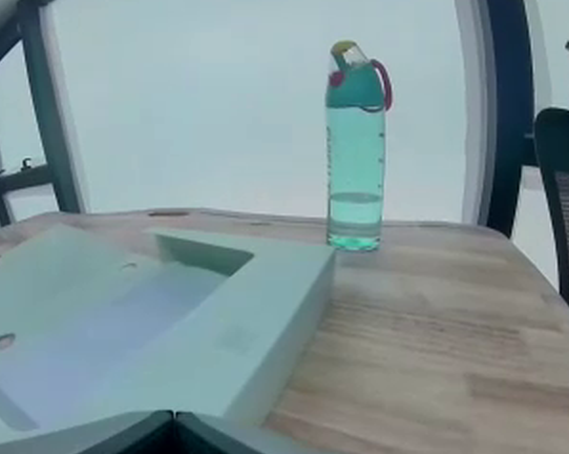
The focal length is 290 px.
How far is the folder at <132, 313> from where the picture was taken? 9.4 in.
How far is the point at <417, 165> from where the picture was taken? 31.8 in.
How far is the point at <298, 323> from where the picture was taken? 7.5 in.
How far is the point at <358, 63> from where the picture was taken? 14.0 in.
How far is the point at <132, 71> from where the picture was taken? 36.6 in.
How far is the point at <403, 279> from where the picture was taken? 13.5 in.
